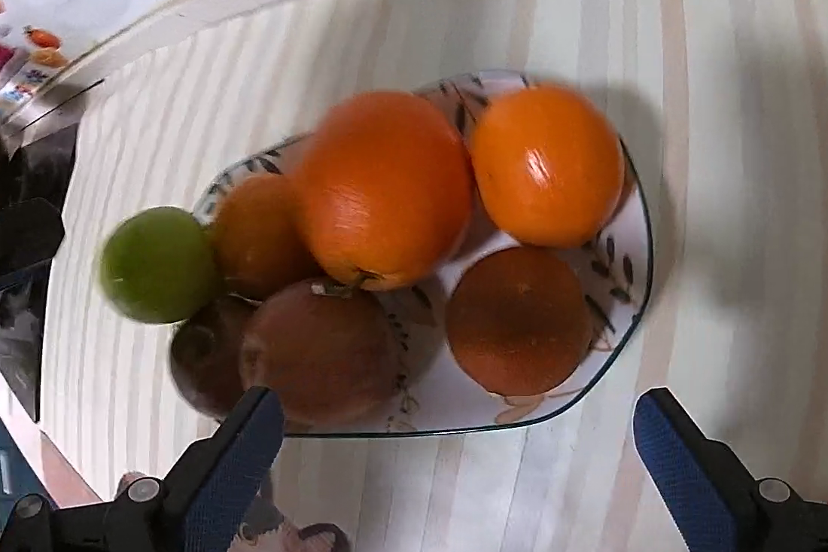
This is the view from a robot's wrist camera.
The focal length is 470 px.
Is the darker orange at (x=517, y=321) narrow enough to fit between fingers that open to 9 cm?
Yes.
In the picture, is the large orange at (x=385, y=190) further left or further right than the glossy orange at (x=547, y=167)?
left
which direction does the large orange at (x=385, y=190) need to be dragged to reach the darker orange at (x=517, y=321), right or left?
right
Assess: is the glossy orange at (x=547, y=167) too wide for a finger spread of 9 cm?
No.
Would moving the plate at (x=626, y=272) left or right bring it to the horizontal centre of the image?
left
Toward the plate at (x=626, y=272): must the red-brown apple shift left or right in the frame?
right
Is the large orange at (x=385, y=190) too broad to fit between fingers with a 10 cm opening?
No.
